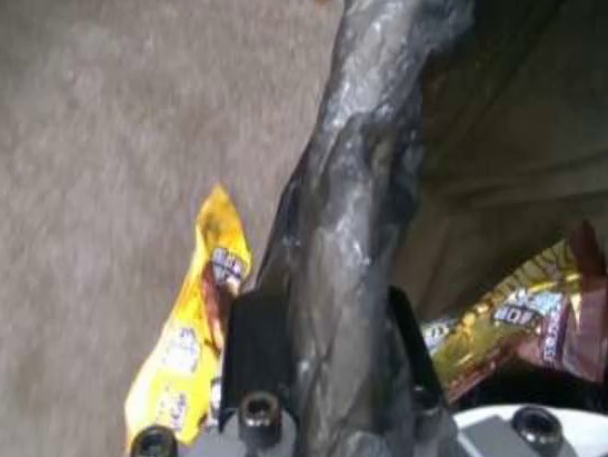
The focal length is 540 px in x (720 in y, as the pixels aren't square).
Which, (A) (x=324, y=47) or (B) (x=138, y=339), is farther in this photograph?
(A) (x=324, y=47)

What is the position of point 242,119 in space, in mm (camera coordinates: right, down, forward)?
(-64, -84, 564)

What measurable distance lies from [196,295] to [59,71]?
25.8 cm

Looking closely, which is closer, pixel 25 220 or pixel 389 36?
pixel 389 36

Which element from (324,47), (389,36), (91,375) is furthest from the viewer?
(324,47)

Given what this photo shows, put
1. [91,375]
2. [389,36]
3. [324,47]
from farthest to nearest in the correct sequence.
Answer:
[324,47]
[91,375]
[389,36]

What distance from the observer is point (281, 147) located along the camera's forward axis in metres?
0.552

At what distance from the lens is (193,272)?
0.465 metres

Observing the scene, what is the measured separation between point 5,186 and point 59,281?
0.098 meters

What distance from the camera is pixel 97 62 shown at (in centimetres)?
57.0

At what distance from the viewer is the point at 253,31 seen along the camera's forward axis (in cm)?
62.2

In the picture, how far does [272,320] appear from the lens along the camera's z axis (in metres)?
0.127

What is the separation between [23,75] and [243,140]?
0.236m

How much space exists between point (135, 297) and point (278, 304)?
1.186 feet

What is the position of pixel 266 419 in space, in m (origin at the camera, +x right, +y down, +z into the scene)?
(-0.007, 0.026, 0.099)

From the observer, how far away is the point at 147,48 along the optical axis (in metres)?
0.590

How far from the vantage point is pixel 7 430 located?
398 mm

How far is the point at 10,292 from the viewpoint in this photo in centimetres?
44.7

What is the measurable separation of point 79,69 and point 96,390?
0.273 meters

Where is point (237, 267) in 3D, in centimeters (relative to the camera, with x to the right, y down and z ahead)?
(-5.9, 2.5, 47.0)

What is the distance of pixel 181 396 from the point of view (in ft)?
1.358

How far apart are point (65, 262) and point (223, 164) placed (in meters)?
0.164
